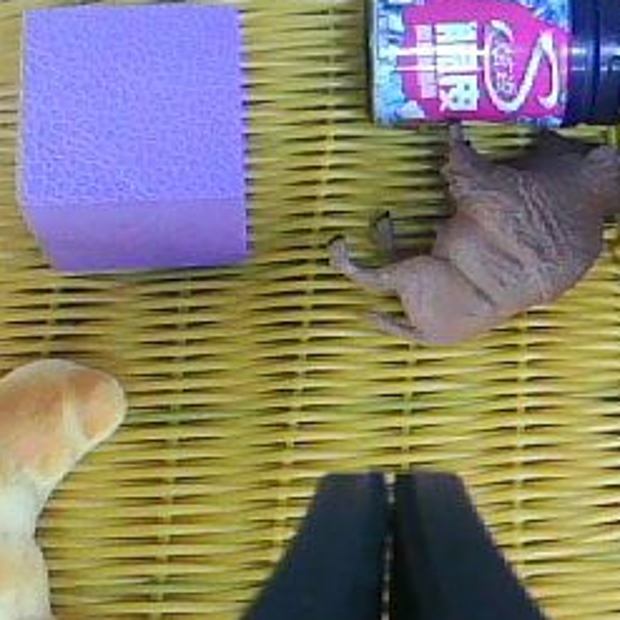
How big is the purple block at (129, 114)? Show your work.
Real size: about 7.7 cm
Opposite edges: (126, 7), (134, 268)
Size in pixels = sqrt((134 - 126)^2 + (268 - 7)^2) = 261 px
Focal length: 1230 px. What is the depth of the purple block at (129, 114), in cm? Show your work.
Distance = focal length * real size / size in pixels = 1230 * 7.7 / 261 = 36.3 cm
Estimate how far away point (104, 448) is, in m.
0.36
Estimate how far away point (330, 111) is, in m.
0.41
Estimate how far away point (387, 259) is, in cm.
38.8
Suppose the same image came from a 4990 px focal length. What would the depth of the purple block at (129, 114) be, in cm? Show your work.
Distance = focal length * real size / size in pixels = 4990 * 7.7 / 261 = 147.2 cm
